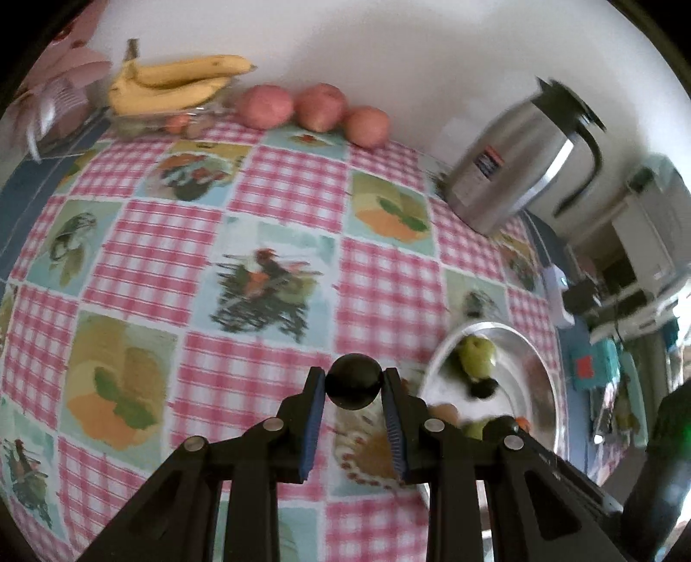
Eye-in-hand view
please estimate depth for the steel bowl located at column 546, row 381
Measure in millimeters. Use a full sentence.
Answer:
Relative to the camera, the steel bowl located at column 546, row 381 sits at a depth of 265 mm.
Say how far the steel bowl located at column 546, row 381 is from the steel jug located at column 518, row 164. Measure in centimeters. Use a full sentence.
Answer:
The distance of the steel bowl located at column 546, row 381 from the steel jug located at column 518, row 164 is about 28.8 cm.
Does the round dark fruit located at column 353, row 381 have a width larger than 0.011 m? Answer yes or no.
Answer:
Yes.
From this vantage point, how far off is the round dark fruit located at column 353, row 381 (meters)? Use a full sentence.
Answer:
The round dark fruit located at column 353, row 381 lies at roughly 0.114 m from the camera.
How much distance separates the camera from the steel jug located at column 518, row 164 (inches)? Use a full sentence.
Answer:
Along the camera's viewing axis, the steel jug located at column 518, row 164 is 10.6 in out.
